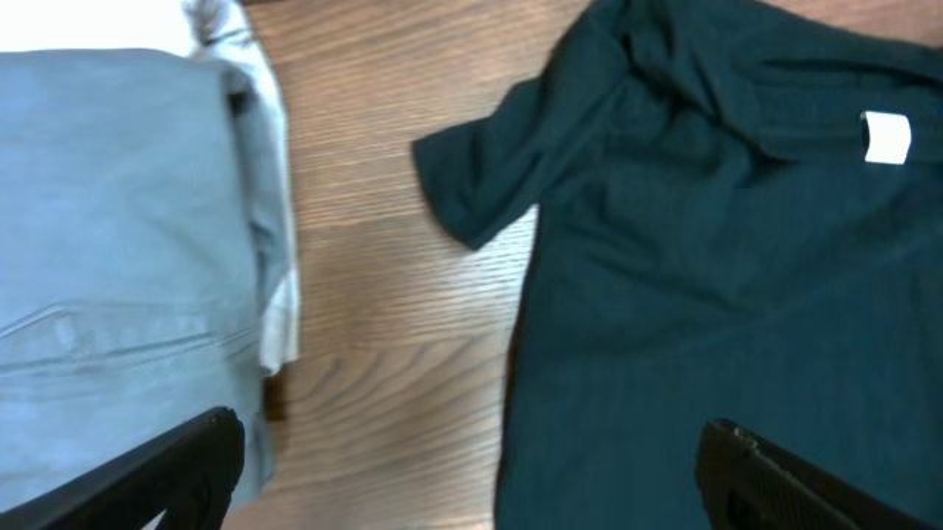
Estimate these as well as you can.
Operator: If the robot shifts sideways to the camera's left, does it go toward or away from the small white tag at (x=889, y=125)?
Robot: Away from
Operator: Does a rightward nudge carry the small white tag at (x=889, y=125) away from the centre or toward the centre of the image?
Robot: Away from the centre
